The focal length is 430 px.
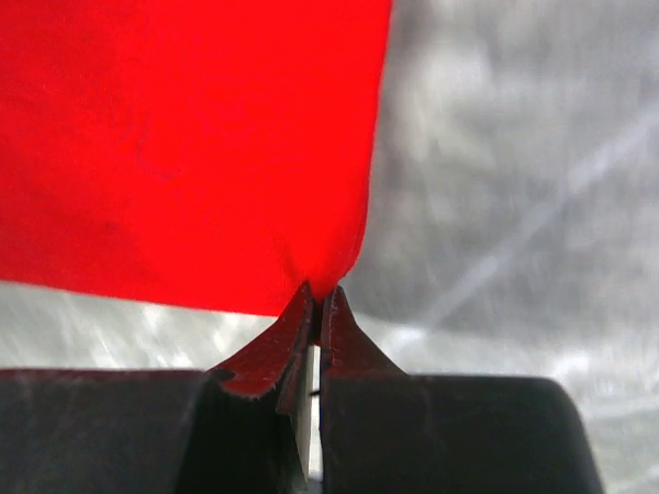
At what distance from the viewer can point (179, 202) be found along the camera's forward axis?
0.14 metres

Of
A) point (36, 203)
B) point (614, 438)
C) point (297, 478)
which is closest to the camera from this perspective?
point (297, 478)

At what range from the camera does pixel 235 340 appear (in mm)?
176

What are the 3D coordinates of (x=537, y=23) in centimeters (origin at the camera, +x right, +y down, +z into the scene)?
(4.7, -5.1, 9.6)

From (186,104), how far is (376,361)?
8.6 cm

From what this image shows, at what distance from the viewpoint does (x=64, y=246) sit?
6.08 inches

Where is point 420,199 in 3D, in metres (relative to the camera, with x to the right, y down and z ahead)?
(0.027, -0.014, 0.126)

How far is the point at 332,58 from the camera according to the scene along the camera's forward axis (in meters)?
0.11

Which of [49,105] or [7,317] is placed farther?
[7,317]

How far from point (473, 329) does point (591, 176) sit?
0.06 meters

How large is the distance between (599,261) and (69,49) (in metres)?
0.16

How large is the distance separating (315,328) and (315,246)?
34 millimetres

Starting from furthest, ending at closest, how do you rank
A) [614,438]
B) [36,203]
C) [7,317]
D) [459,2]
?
[7,317] → [614,438] → [36,203] → [459,2]

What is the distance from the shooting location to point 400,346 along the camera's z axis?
16.2 centimetres

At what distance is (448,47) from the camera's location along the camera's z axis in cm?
10.2

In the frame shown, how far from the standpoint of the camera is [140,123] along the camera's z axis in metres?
0.12

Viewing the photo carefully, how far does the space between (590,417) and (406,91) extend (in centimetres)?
14.7

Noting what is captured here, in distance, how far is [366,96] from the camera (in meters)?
0.11

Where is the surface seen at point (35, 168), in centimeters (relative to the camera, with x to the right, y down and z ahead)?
(-9.4, -2.5, 13.7)

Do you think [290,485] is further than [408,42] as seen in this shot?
No

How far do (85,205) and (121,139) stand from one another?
0.100 ft

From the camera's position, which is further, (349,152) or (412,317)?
(412,317)

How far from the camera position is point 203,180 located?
0.13 m
